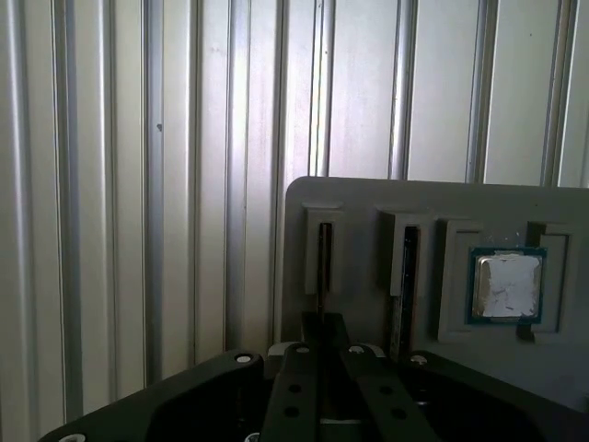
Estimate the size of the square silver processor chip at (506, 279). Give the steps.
Physical size ≈ 3.3 cm
Endpoints: (505, 320), (508, 250)
Apparent size = sqrt((508 - 505)^2 + (320 - 250)^2) = 70 px
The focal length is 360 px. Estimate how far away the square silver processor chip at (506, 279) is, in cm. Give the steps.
Depth = focal length * physical size / apparent size = 360 * 3.3 / 70 = 17.0 cm
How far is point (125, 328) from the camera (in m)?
0.180
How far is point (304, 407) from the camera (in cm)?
8.1
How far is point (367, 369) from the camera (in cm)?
9.9
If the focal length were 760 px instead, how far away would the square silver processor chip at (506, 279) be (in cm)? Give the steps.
Depth = focal length * physical size / apparent size = 760 * 3.3 / 70 = 35.8 cm
